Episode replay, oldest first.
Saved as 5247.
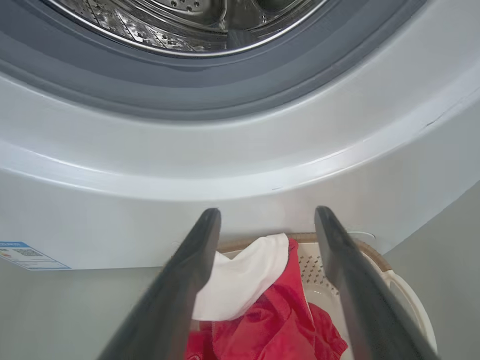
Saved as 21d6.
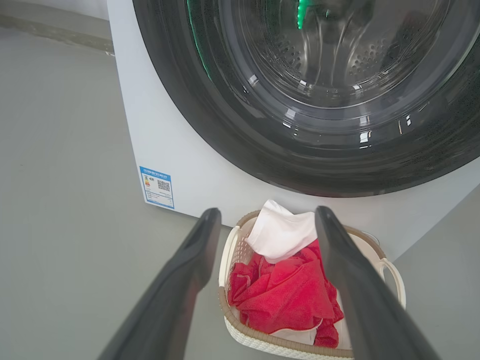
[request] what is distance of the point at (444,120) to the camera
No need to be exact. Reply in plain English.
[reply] The distance between the lens and the point at (444,120) is 27 centimetres.
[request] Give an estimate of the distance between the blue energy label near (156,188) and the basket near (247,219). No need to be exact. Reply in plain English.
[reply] A string stretched from the blue energy label near (156,188) to the basket near (247,219) would measure 23 centimetres.
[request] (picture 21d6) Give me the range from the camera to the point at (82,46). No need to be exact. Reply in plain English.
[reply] The point at (82,46) lies at roughly 119 centimetres from the camera.
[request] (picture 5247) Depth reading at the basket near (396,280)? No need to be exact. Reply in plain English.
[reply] The estimated depth of the basket near (396,280) from the camera is 27 centimetres.
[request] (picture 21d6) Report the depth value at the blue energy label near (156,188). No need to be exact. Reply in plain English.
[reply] The distance from the camera to the blue energy label near (156,188) is 57 centimetres.
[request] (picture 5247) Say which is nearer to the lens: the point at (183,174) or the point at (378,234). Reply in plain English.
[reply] Between the point at (183,174) and the point at (378,234), the one more in the foreground is the point at (183,174).
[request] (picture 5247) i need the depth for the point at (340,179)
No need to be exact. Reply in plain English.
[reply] The point at (340,179) has a depth from the camera of 22 centimetres.
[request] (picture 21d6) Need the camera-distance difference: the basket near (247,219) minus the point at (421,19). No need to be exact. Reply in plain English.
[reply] Seen from the camera, the basket near (247,219) lies further off than the point at (421,19) by about 21 centimetres.
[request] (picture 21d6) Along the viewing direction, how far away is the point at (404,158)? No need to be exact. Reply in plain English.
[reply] From the look of it, the point at (404,158) is 31 centimetres from the camera.
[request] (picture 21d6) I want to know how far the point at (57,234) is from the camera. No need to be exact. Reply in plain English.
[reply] The point at (57,234) lies at roughly 57 centimetres from the camera.
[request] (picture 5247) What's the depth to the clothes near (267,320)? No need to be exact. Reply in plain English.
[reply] The camera sees the clothes near (267,320) at a depth of 27 centimetres.
